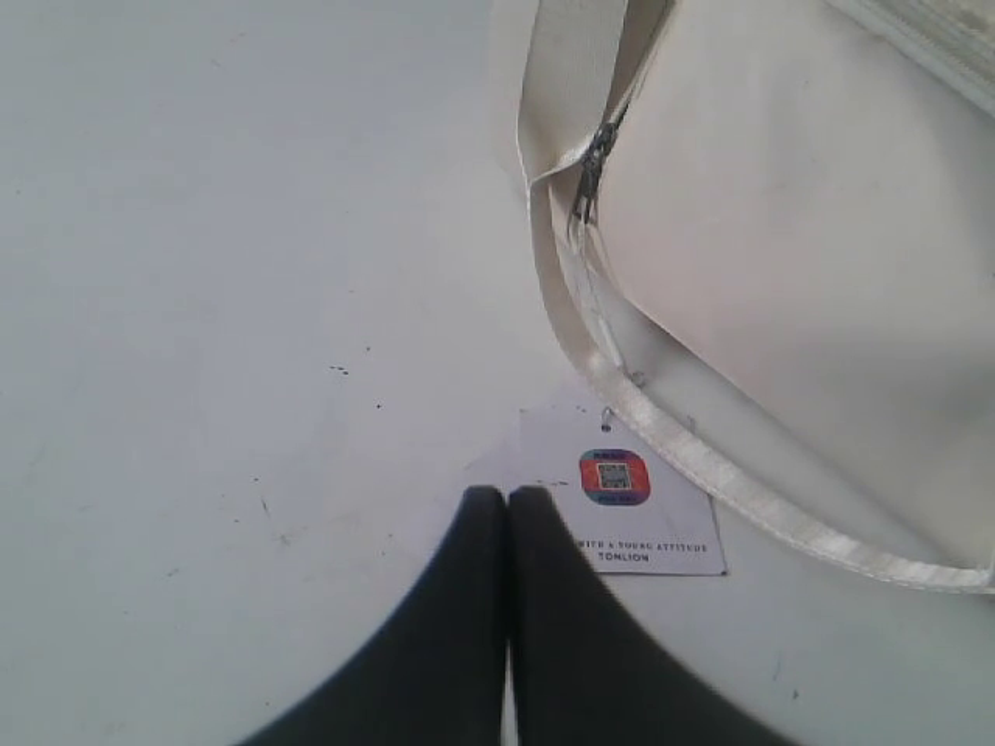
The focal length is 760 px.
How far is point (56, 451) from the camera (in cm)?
29.6
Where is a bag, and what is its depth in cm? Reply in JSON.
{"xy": [765, 171], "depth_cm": 24.6}
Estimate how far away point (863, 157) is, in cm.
22.1
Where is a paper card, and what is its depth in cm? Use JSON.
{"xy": [638, 519], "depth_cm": 27.5}
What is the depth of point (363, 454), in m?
0.297
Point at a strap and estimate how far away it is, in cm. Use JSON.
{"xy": [576, 31], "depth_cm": 29.1}
